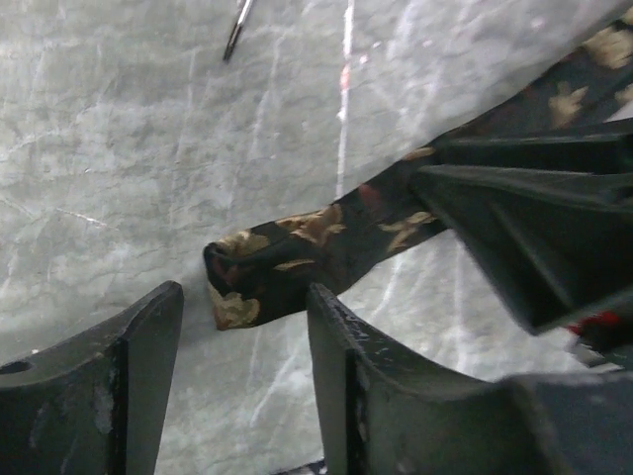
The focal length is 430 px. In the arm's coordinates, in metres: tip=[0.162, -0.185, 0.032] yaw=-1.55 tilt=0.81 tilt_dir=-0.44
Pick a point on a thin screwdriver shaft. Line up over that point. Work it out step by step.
Thin screwdriver shaft: pixel (241, 20)
Spot straight below the gripper: (223, 277)
Error right in the picture ~ 0.009 m
Error up in the picture ~ 0.096 m
Picture right, in the arm's axes = (cos(yaw), sin(yaw)) = (cos(-1.55), sin(-1.55)) = (0.021, -1.000)
Picture up, in the arm's axes = (-sin(yaw), cos(yaw)) = (1.000, 0.021)
Move = error right * picture right + error up * picture up = 0.009 * (0.021, -1.000) + 0.096 * (1.000, 0.021) = (0.096, -0.007) m
Goal = tip + move = (0.162, -0.185) + (0.096, -0.007) = (0.258, -0.192) m
Distance to move = sqrt(0.096**2 + (-0.007)**2) = 0.096 m
Lined up before the move (within 0.02 m)? 0.096 >= 0.02, so no
